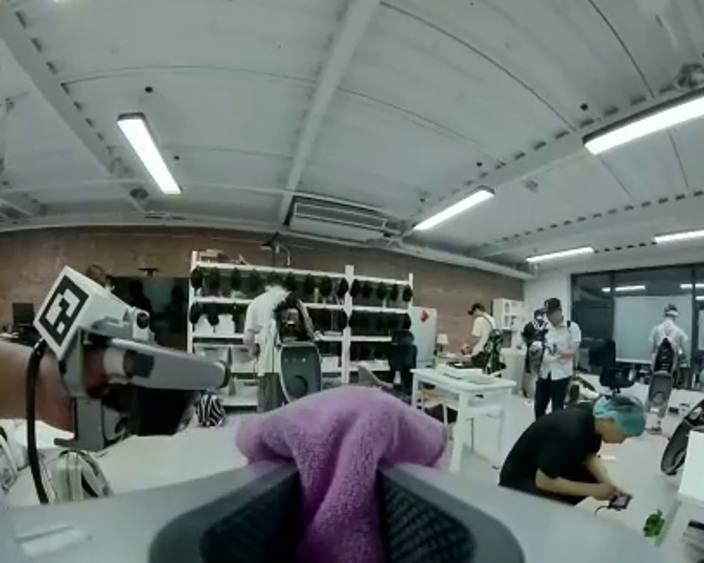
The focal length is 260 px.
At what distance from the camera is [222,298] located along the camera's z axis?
10.228 ft

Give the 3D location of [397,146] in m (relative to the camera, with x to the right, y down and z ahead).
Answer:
(0.460, -1.370, 2.563)

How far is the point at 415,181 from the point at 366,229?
102.5cm

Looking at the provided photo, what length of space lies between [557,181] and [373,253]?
2.866m

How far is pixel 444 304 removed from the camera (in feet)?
15.721

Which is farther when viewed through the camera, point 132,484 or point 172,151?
point 172,151

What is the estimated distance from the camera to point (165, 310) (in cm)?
302.4

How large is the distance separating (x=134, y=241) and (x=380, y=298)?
3894 mm

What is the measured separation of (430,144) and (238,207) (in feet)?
9.102

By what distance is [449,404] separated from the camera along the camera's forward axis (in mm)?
1968

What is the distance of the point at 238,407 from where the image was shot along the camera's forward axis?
2.953m

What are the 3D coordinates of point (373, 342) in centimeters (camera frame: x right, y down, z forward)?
(32.4, 88.4, 376.1)

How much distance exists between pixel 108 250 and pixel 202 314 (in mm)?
2104

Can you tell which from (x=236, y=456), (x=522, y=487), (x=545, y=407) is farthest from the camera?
(x=545, y=407)

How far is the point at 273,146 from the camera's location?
2566mm

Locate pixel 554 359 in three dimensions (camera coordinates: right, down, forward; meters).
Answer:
(2.140, 0.734, 2.288)

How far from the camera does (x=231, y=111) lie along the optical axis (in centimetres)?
203.6

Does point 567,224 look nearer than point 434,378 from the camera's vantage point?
No

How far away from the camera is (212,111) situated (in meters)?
2.004

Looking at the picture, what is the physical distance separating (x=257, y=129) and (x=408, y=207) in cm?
230.8

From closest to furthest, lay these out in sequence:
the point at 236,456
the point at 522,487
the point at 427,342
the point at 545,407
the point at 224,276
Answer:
1. the point at 522,487
2. the point at 236,456
3. the point at 545,407
4. the point at 224,276
5. the point at 427,342

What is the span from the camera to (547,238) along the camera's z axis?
394.8 cm

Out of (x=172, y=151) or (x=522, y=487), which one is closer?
(x=522, y=487)
